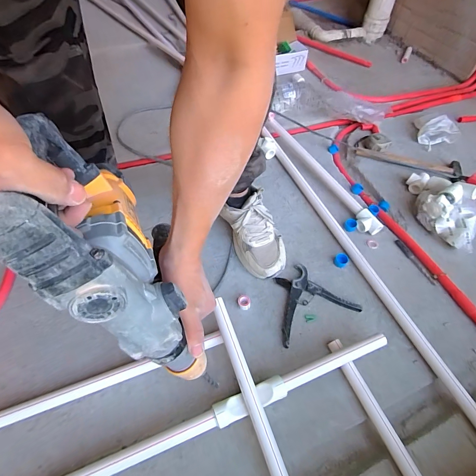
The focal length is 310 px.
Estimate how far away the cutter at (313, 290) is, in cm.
66.6
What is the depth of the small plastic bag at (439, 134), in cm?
101.5
